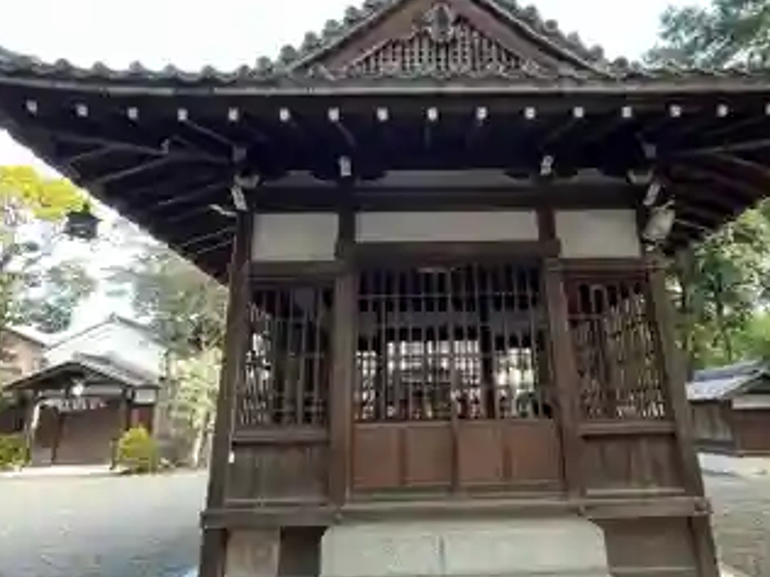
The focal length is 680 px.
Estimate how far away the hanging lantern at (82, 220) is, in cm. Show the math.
Opposite edges: (85, 202), (85, 241)
Physical size ≈ 33.5 cm
Apparent size = 241 − 202 = 39 px
Distance = focal length × physical size / apparent size = 680 × 33.5 / 39 = 584.1 cm
